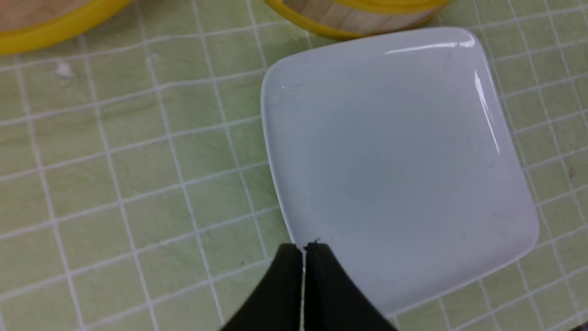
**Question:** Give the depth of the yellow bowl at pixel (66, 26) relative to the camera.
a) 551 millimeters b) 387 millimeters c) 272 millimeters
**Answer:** c)

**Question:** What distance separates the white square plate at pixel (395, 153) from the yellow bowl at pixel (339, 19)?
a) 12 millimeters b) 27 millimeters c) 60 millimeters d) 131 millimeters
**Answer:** d)

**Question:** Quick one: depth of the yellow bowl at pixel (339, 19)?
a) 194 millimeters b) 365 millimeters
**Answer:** b)

